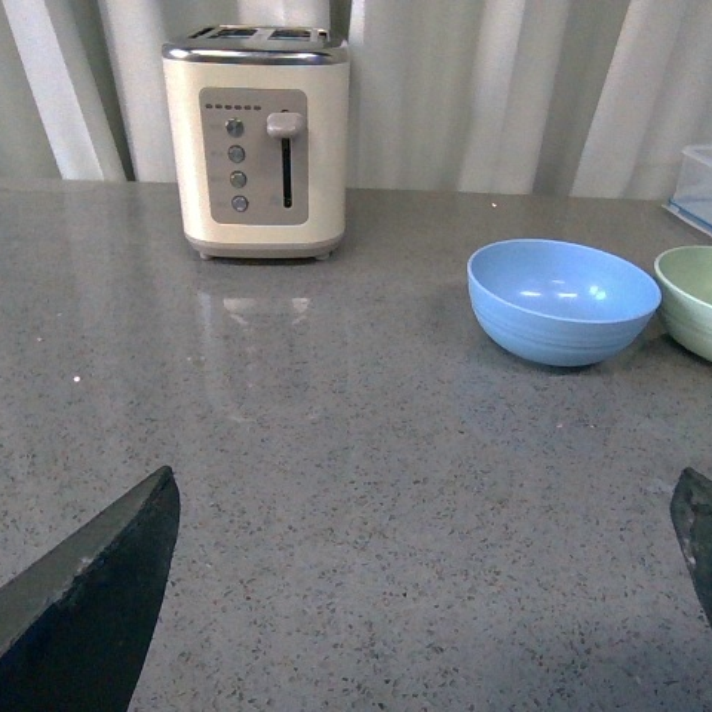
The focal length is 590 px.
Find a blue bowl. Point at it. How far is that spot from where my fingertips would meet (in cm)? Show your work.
Where the fingertips would meet: at (416, 489), depth: about 10.2 cm
Blue bowl: at (559, 300), depth: about 47.6 cm
Forward = object depth - fingertip depth = 47.6 - 10.2 = 37.4 cm
Right of the fingertips: about 14.8 cm
Down from the fingertips: about -7.3 cm
Total distance = sqrt(forward^2 + right^2 + down^2) = sqrt(37.4^2 + 14.8^2 + (-7.3)^2) = 40.9 cm
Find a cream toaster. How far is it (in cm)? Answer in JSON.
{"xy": [257, 140], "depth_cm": 48.0}
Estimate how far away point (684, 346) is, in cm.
43.9
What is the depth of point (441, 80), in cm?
72.3
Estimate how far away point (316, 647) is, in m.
0.240
